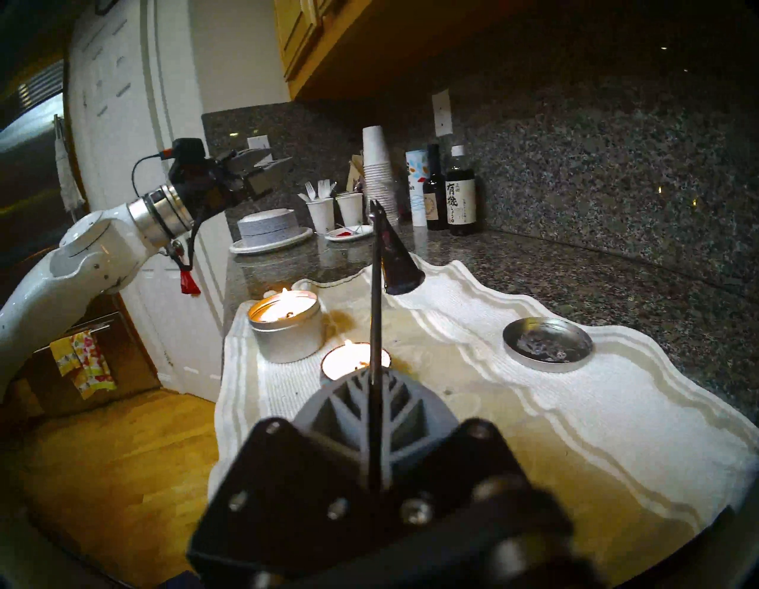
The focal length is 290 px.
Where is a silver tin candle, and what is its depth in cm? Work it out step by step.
Pixel: (285, 328)
Edge pixels: (255, 338), (323, 313)
Span in pixels = sqrt((323 - 255)^2 + (338 - 313)^2) = 72 px
Actual span: about 7.6 cm
Distance = focal length * actual span / span in pixels = 290 * 7.6 / 72 = 30.6 cm
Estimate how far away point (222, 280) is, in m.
1.126
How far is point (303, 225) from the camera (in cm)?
107.1
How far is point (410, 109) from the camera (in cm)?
82.5
